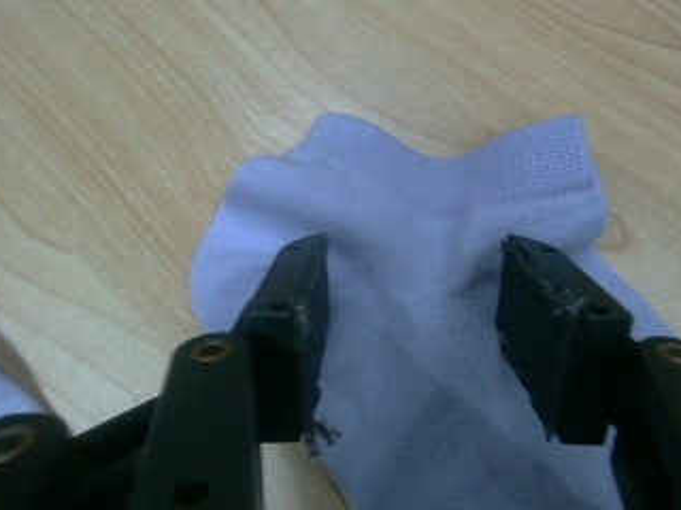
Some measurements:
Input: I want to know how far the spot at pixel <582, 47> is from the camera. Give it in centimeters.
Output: approx. 12.9 cm
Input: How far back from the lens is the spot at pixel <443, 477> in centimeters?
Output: approx. 8.4 cm
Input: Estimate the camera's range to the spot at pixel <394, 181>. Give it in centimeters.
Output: approx. 9.9 cm
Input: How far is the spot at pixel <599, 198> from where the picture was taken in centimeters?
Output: approx. 9.3 cm
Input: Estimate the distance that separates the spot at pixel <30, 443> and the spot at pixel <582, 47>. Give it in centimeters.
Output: approx. 15.2 cm
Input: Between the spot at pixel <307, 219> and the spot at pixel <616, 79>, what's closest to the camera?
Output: the spot at pixel <307, 219>
